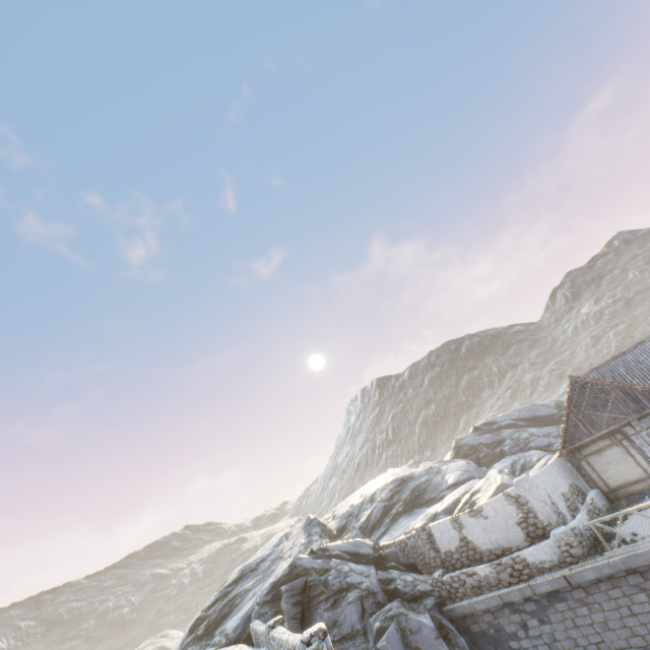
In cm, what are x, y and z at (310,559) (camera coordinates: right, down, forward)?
(-81, 1293, 1795)

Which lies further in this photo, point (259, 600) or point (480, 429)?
point (480, 429)

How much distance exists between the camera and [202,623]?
22.6 meters

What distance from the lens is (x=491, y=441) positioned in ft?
113

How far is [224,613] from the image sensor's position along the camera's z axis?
71.2 feet

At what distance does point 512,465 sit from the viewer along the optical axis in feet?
90.6

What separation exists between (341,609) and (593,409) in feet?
52.8

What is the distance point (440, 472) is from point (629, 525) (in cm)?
1784

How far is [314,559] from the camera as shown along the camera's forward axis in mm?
18109

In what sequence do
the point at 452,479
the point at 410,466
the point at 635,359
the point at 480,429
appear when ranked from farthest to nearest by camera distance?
the point at 480,429
the point at 410,466
the point at 452,479
the point at 635,359

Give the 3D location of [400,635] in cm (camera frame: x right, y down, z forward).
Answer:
(323, 1324, 1387)

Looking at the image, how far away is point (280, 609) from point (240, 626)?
289 centimetres

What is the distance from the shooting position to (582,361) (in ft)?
243

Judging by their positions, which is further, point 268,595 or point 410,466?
point 410,466

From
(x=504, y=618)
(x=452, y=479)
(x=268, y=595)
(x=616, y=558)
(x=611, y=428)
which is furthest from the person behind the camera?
(x=452, y=479)

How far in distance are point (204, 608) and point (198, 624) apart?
84 cm

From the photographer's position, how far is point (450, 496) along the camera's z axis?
2489 centimetres

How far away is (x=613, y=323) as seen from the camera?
78.2m

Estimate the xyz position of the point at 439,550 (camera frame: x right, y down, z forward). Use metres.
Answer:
(5.92, 11.70, 16.83)

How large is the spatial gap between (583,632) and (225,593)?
21.7 metres

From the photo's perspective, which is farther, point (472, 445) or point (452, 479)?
point (472, 445)

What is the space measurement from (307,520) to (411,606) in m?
11.9

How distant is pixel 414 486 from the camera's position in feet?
94.1
